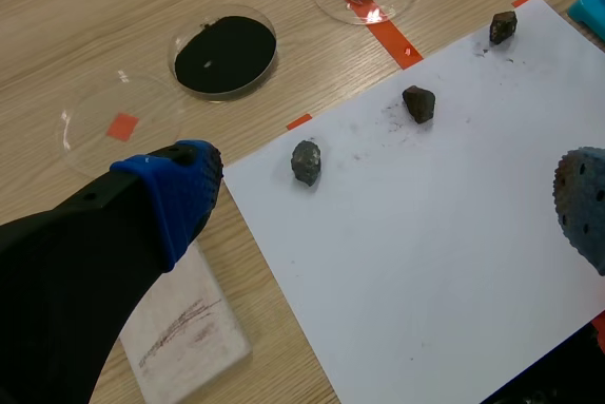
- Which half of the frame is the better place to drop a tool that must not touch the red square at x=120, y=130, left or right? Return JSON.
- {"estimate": "right"}
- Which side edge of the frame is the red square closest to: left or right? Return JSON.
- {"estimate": "left"}
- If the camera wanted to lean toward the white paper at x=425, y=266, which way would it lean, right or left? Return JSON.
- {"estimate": "right"}
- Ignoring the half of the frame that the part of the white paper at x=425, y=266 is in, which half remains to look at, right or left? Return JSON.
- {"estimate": "left"}
